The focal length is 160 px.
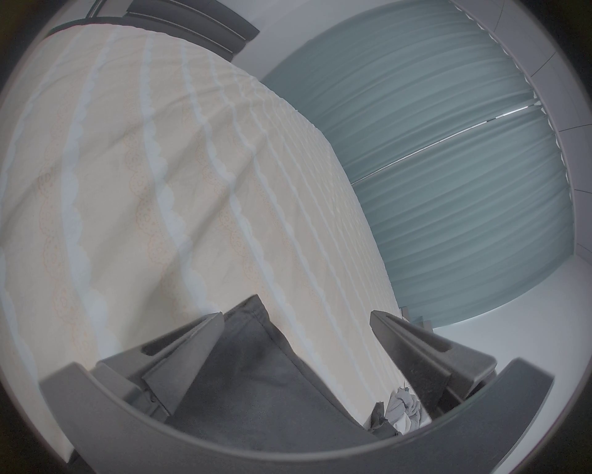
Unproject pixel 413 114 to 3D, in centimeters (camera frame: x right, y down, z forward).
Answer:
(95.9, -99.7, 91.3)

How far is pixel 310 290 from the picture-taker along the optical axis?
0.743 ft

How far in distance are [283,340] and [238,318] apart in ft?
0.21

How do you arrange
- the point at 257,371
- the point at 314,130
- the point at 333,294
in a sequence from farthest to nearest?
the point at 314,130, the point at 333,294, the point at 257,371

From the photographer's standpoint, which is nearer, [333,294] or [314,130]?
[333,294]

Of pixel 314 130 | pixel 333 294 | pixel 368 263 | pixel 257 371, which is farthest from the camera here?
pixel 314 130

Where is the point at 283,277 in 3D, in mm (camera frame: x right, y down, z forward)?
(-15, 50, 191)

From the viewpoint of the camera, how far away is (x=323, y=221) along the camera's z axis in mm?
359

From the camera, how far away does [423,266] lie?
118.0 centimetres

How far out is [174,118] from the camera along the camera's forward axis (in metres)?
0.12

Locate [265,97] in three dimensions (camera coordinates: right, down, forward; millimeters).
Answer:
(-88, -407, 372)

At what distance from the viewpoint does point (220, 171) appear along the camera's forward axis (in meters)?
0.16

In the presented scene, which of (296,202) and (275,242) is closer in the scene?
(275,242)

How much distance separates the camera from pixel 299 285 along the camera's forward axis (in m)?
0.21

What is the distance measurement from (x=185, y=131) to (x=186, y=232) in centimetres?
11.9

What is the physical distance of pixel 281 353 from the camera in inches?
5.65

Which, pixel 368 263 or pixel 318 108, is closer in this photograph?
pixel 368 263

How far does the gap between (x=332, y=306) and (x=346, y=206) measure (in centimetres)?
45.8

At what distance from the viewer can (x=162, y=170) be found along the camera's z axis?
0.11 metres

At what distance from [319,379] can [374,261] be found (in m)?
0.67

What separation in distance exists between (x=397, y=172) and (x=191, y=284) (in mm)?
1475

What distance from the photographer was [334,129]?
1265 millimetres

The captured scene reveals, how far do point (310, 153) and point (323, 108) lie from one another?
1.21 meters
